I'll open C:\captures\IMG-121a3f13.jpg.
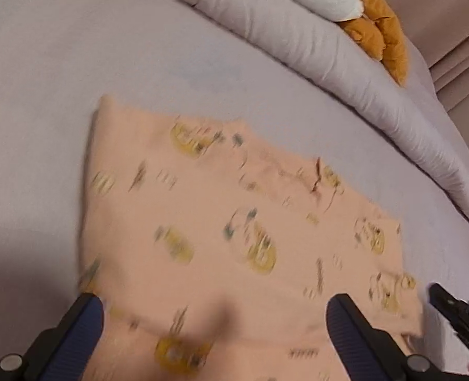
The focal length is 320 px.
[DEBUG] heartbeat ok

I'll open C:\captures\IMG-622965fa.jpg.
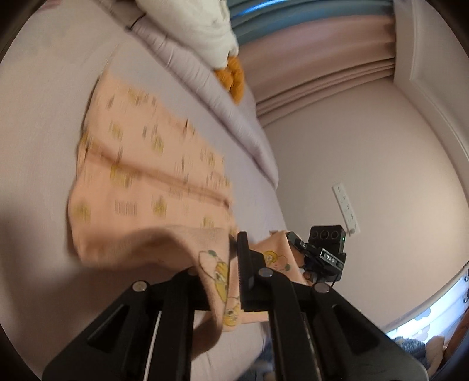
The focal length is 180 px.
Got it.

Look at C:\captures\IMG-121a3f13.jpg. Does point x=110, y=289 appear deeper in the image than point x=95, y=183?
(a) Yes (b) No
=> (b) No
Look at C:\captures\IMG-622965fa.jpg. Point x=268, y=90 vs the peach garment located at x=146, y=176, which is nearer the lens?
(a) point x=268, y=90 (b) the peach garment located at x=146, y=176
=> (b) the peach garment located at x=146, y=176
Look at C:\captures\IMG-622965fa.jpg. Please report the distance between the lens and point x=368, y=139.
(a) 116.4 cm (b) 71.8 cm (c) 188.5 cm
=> (a) 116.4 cm
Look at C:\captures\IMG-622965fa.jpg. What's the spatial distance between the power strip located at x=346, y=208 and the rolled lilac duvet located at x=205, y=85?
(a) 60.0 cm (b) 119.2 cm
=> (b) 119.2 cm
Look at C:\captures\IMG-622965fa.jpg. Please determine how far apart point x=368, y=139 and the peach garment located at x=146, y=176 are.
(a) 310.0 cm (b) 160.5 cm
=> (b) 160.5 cm
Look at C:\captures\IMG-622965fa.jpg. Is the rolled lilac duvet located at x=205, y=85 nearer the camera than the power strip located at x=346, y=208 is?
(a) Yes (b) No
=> (a) Yes
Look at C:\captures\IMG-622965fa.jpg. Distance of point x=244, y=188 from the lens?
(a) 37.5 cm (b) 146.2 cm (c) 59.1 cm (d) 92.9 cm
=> (c) 59.1 cm
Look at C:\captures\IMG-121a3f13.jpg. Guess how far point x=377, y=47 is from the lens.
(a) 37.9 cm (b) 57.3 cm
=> (b) 57.3 cm
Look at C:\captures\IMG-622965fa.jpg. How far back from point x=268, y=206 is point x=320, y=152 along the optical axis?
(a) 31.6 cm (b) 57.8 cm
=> (b) 57.8 cm
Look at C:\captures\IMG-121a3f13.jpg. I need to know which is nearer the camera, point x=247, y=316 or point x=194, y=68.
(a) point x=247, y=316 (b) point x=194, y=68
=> (a) point x=247, y=316
